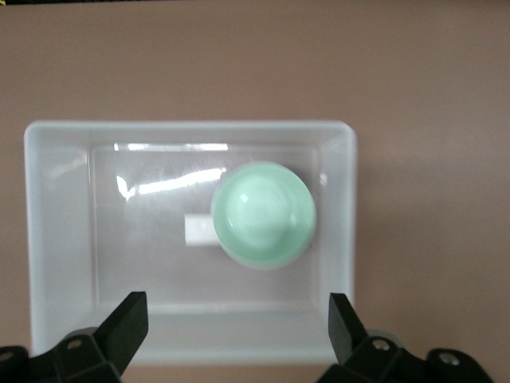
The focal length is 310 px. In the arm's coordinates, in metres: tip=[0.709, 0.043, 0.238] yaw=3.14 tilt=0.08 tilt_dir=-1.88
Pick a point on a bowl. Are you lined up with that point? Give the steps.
Bowl: pixel (264, 214)
Where the gripper would land: (245, 241)
Offset right in the image: about 0.025 m
Offset up in the image: about 0.036 m
Image right, in the arm's axes = (cos(yaw), sin(yaw)) = (cos(3.14), sin(3.14)) = (-1.000, 0.002)
Image up, in the arm's axes = (-sin(yaw), cos(yaw)) = (-0.002, -1.000)
Move = offset right * image right + offset up * image up = 0.025 * (-1.000, 0.002) + 0.036 * (-0.002, -1.000) = (-0.025, -0.036) m
New position = tip + move = (0.709, 0.043) + (-0.025, -0.036) = (0.684, 0.007) m
Length of the move = sqrt((-0.025)^2 + (-0.036)^2) = 0.044 m
Lined up (within 0.02 m)? 0.044 >= 0.02, so no
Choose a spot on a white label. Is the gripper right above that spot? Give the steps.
White label: pixel (198, 230)
Where the gripper would land: (245, 241)
Offset right in the image: about -0.061 m
Offset up in the image: about 0.016 m
Image right, in the arm's axes = (cos(yaw), sin(yaw)) = (cos(3.14), sin(3.14)) = (-1.000, 0.002)
Image up, in the arm's axes = (-sin(yaw), cos(yaw)) = (-0.002, -1.000)
Move = offset right * image right + offset up * image up = -0.061 * (-1.000, 0.002) + 0.016 * (-0.002, -1.000) = (0.061, -0.016) m
New position = tip + move = (0.709, 0.043) + (0.061, -0.016) = (0.770, 0.027) m
Length of the move = sqrt(0.061^2 + (-0.016)^2) = 0.063 m
Lined up (within 0.02 m)? 0.063 >= 0.02, so no
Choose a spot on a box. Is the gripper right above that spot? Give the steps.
Box: pixel (48, 239)
Where the gripper would land: (245, 241)
Offset right in the image: about -0.206 m
Offset up in the image: about 0.019 m
Image right, in the arm's axes = (cos(yaw), sin(yaw)) = (cos(3.14), sin(3.14)) = (-1.000, 0.002)
Image up, in the arm's axes = (-sin(yaw), cos(yaw)) = (-0.002, -1.000)
Move = offset right * image right + offset up * image up = -0.206 * (-1.000, 0.002) + 0.019 * (-0.002, -1.000) = (0.206, -0.019) m
New position = tip + move = (0.709, 0.043) + (0.206, -0.019) = (0.915, 0.024) m
Length of the move = sqrt(0.206^2 + (-0.019)^2) = 0.207 m
Lined up (within 0.02 m)? 0.207 >= 0.02, so no
